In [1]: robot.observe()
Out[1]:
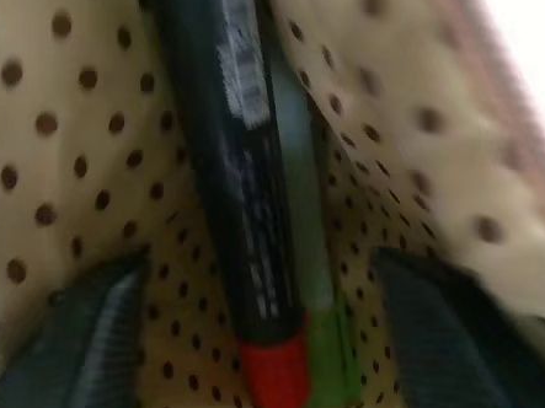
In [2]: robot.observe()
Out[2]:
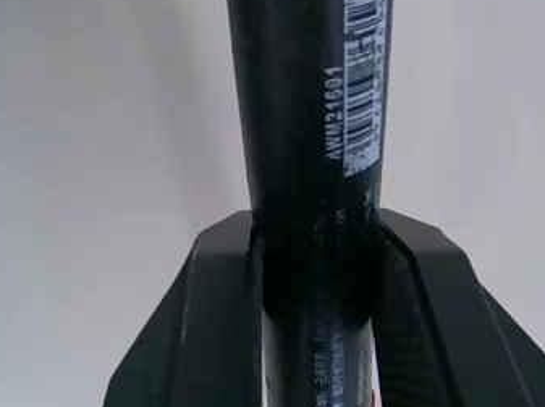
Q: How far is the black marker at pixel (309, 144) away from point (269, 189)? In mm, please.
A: Around 9 millimeters
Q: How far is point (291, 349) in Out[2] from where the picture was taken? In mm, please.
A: Around 92 millimeters
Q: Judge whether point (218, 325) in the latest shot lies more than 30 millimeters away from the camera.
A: Yes
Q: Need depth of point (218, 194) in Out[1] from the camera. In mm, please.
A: Around 99 millimeters
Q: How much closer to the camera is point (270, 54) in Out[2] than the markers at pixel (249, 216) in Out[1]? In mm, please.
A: 34 millimeters
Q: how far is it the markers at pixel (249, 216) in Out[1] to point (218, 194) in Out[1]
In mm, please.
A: Around 8 millimeters
